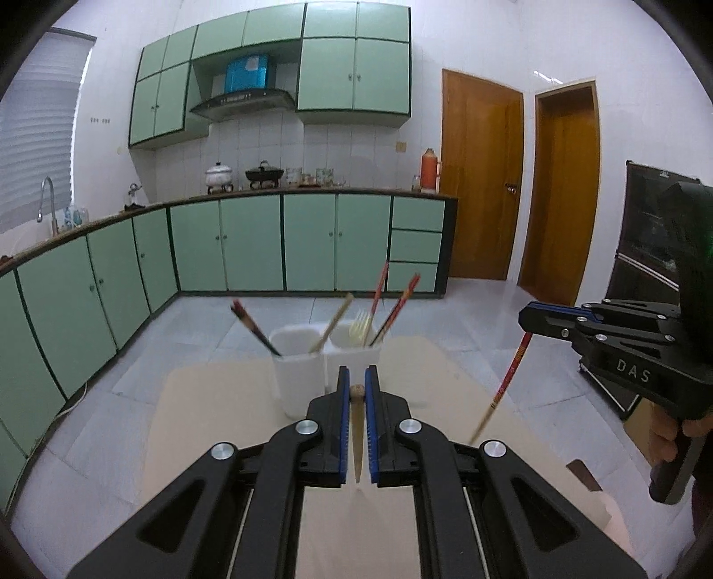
- How far does the spot at pixel <402, 412> lie from the point of view of this shot in meters? Answer in a sentence.
- From where the picture was taken, the spot at pixel <402, 412> is about 0.09 m away.
- Which lies at a shorter distance from the camera: the spot at pixel <163, 340> or the spot at pixel <246, 235>? Answer in a sentence.
- In this photo, of the spot at pixel <163, 340> and the spot at pixel <246, 235>, the one closer to the camera is the spot at pixel <163, 340>.
- Guess how far the spot at pixel <589, 278> is from the lens. (Unit: meters) Answer in a sentence.
- The distance from the camera to the spot at pixel <589, 278> is 1.51 m.
- distance from the spot at pixel <152, 153> to the spot at pixel <487, 152> in meters? Answer in a sentence.
- The distance of the spot at pixel <152, 153> from the spot at pixel <487, 152> is about 3.16 m.
- i need the depth for the spot at pixel <152, 153>
(Unit: meters) Answer in a sentence.
- From where the picture was taken, the spot at pixel <152, 153> is about 1.78 m away.
- What is the Euclidean distance between the spot at pixel <246, 235> and the spot at pixel <589, 278> in meters? Answer in a sentence.
- A straight line from the spot at pixel <246, 235> to the spot at pixel <589, 278> would be 2.57 m long.
- please estimate depth for the spot at pixel <487, 152>
(Unit: meters) Answer in a sentence.
- The distance from the camera to the spot at pixel <487, 152> is 2.02 m.
